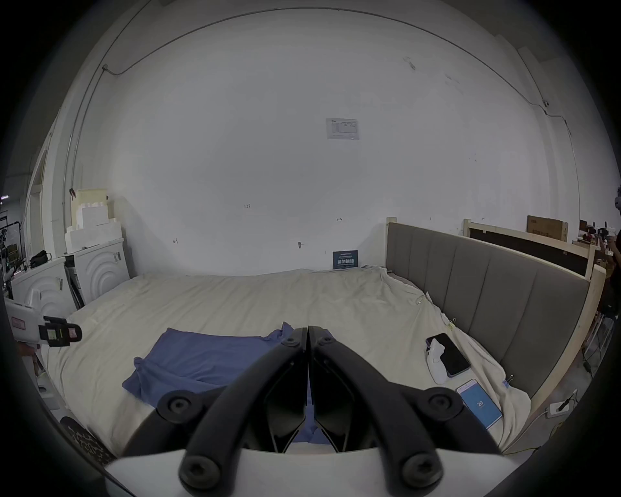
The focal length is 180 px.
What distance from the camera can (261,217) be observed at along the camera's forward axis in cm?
117.8

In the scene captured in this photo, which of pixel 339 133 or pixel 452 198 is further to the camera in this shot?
pixel 452 198

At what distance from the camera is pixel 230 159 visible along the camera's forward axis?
1085mm

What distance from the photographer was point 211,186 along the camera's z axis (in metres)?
1.12

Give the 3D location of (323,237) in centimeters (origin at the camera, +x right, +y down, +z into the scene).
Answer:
(8.7, -8.0, 121.8)

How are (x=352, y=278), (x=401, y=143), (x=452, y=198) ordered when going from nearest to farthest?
(x=352, y=278)
(x=401, y=143)
(x=452, y=198)

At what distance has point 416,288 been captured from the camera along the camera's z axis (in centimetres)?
70.0

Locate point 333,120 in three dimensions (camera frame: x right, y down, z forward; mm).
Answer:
(152, -872, 1050)

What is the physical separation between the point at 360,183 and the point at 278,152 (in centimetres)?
58.1

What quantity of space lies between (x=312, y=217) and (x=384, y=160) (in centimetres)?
65.3

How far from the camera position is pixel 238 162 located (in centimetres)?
109.3

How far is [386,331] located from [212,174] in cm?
134.7

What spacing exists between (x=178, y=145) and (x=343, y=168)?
50.19 inches

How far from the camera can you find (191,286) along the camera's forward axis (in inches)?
38.20

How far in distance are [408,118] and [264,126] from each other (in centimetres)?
107.2

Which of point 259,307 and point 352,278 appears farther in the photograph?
point 352,278

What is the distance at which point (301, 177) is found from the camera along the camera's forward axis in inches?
44.61

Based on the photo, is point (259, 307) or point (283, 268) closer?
point (259, 307)

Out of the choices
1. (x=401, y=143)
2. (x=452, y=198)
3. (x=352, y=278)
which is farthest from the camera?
(x=452, y=198)

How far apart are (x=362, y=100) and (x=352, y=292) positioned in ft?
4.27

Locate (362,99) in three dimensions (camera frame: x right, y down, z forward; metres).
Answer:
(0.373, -1.082, 1.009)

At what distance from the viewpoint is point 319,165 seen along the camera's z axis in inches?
44.03

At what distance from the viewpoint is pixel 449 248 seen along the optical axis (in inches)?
20.97
